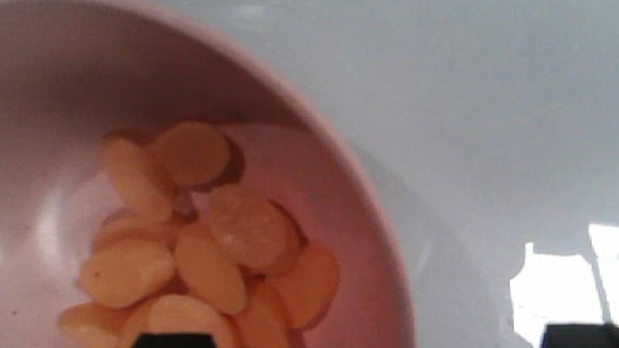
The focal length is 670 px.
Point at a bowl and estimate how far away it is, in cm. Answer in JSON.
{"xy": [11, 157], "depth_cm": 16.9}
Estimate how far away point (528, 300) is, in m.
0.19
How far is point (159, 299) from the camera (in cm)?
17.8
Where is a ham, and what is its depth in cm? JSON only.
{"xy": [204, 268], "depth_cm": 18.0}
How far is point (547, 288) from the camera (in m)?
0.18
